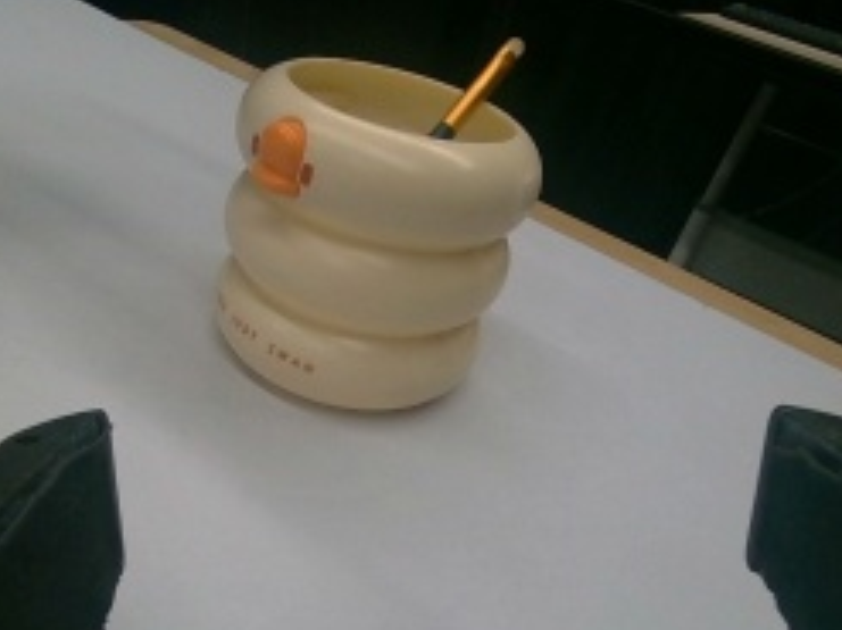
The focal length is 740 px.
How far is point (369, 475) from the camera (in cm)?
24.4
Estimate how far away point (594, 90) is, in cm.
156.9
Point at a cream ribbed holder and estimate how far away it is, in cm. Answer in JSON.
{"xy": [373, 209], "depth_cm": 21.5}
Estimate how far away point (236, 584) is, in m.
0.196
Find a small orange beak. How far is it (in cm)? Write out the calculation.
Position in the image: (277, 148)
Endpoints: (281, 120), (281, 192)
Apparent size = 192 - 120 = 72 px
Actual size ≈ 2.0 cm
Depth = focal length * actual size / apparent size = 740 * 2.0 / 72 = 20.6 cm
